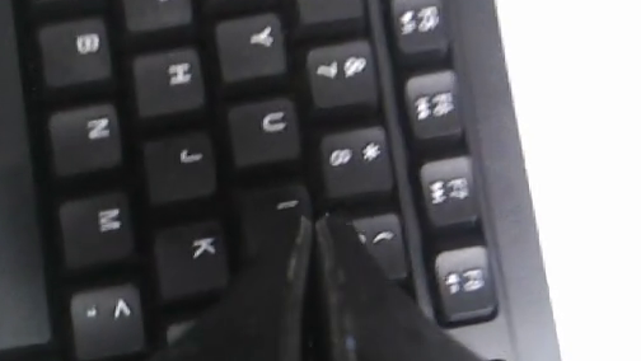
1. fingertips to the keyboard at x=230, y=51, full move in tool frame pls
1.7 cm left; 4.0 cm up; 3.3 cm forward
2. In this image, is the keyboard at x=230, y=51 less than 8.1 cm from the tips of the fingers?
Yes
